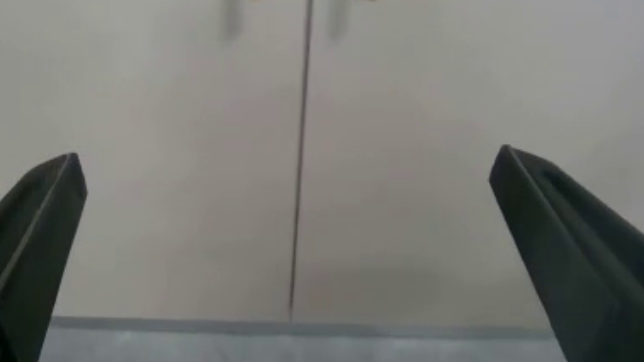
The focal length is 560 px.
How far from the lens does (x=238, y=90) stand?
1.604 feet

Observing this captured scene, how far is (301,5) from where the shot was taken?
0.439 m

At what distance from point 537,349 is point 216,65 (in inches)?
27.28

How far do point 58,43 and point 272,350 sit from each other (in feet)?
1.881

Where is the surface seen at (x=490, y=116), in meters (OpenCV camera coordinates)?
(0.150, -0.058, 0.526)

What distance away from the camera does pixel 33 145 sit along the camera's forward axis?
516 mm

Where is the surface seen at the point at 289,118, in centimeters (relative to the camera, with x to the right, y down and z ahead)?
(-3.1, -5.7, 51.3)

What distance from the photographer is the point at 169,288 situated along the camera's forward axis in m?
0.686

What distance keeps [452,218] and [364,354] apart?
1.105ft

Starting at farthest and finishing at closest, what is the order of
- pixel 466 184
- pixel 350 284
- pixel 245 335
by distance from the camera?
pixel 245 335
pixel 350 284
pixel 466 184

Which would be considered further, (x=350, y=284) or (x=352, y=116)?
(x=350, y=284)

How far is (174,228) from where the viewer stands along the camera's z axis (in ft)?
1.998

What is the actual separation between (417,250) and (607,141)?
0.721 ft

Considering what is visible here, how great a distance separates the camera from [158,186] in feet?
1.850

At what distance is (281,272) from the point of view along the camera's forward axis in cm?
67.6

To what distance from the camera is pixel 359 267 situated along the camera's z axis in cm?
67.5

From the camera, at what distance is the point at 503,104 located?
518 mm

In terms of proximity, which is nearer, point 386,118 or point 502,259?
point 386,118

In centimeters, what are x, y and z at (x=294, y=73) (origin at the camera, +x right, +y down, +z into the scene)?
(-2.5, -9.1, 48.0)

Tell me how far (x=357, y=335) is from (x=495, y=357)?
0.682 feet

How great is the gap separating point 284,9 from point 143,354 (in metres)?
0.607

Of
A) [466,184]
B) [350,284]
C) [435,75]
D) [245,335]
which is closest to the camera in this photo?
[435,75]
